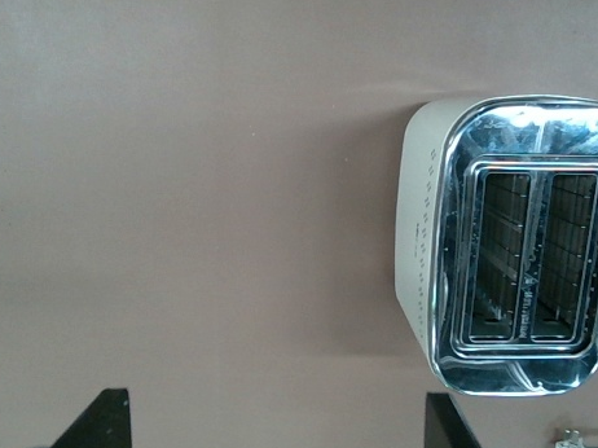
Estimate the extra distance from the camera to the spot at (75, 341) compared with the spot at (510, 128). Use a full sentence.
Subtracting the depth of the spot at (510, 128) from that of the spot at (75, 341) gives 0.238 metres.

Estimate the extra distance from the camera to the spot at (197, 87) compared with the toaster at pixel (519, 245). Use a full sentence.
Subtracting the depth of the toaster at pixel (519, 245) from that of the spot at (197, 87) gives 0.141 metres.

Estimate the extra distance from the camera to the spot at (357, 131) compared with the spot at (466, 152). Use a full sentence.
Subtracting the depth of the spot at (466, 152) from that of the spot at (357, 131) gives 0.174 metres.

Judging from the image, how far is the toaster at pixel (519, 245) from the spot at (250, 316)? Use a full sentence.
The segment joining the toaster at pixel (519, 245) and the spot at (250, 316) has a length of 0.321 metres.

what is distance of the spot at (86, 53) to the camera
Use a full sentence.
In this image, the depth of the spot at (86, 53) is roughly 0.522 metres.

Depth of the spot at (250, 316) from the viewer? Use a full sentence.
The distance between the lens and the spot at (250, 316) is 0.593 metres.

Length of the straight line joining the spot at (197, 87) and the spot at (466, 152)? Use a full sentence.
The spot at (197, 87) and the spot at (466, 152) are 0.297 metres apart.

Now find how far the spot at (357, 131) is from the spot at (75, 341). Use a full sentence.
The distance separating the spot at (75, 341) and the spot at (357, 131) is roughly 0.410 metres.

